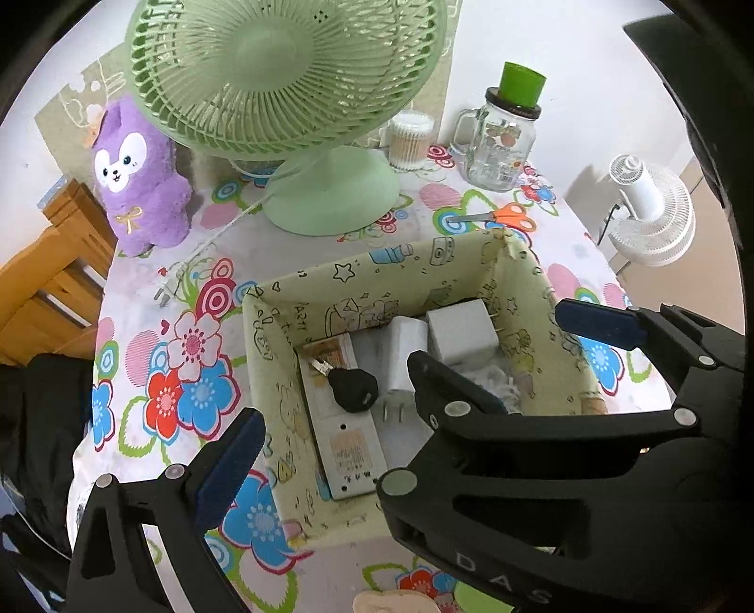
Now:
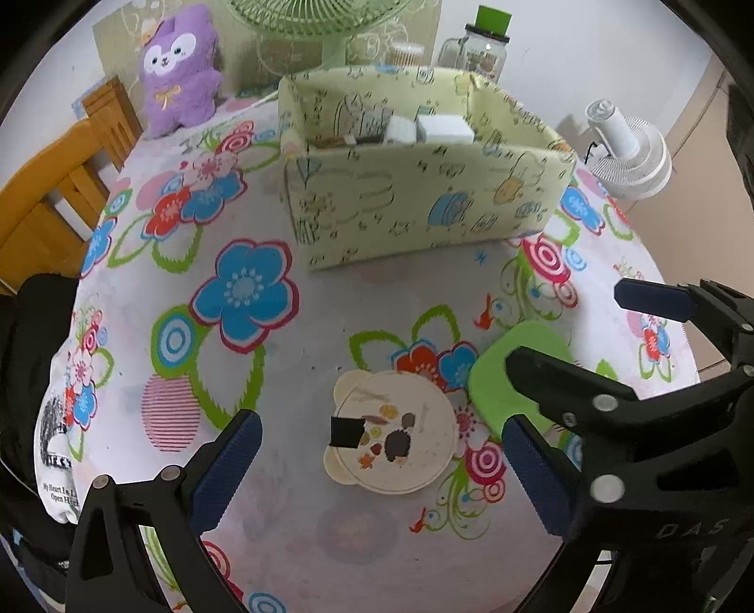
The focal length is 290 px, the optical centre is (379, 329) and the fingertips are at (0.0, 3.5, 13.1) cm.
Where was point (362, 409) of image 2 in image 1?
out of view
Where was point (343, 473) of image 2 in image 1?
out of view
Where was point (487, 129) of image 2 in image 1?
[513, 321]
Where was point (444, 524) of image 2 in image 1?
out of view
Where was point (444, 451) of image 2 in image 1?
out of view
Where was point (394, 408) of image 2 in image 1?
out of view
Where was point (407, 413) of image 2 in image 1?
out of view
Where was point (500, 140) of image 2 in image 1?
[526, 350]
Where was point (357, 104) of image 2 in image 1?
[352, 308]
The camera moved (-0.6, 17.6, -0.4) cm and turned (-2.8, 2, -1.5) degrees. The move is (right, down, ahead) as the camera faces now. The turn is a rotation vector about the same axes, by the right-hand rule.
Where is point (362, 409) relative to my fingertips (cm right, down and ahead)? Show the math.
Same point in image 1: out of view, so can't triangulate
Depth ≈ 16.1 cm
Right of the camera ≈ -1.0 cm
Down from the camera ≈ 4.6 cm
From the fingertips = (right, down, depth) - fingertips = (-1.0, 4.6, 16.1) - (0.0, 3.5, 13.1) = (-1.0, 1.1, 3.0) cm
If I closed now, would that point be between the fingertips? no
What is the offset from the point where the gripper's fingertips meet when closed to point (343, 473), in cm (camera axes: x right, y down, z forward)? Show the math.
Same point in image 1: out of view, so can't triangulate
Depth ≈ 14.7 cm
Right of the camera ≈ -2.0 cm
Down from the camera ≈ 8.1 cm
From the fingertips = (right, down, depth) - fingertips = (-2.0, 8.1, 14.7) - (0.0, 3.5, 13.1) = (-2.0, 4.6, 1.6) cm
If I closed now, would that point be between the fingertips? no
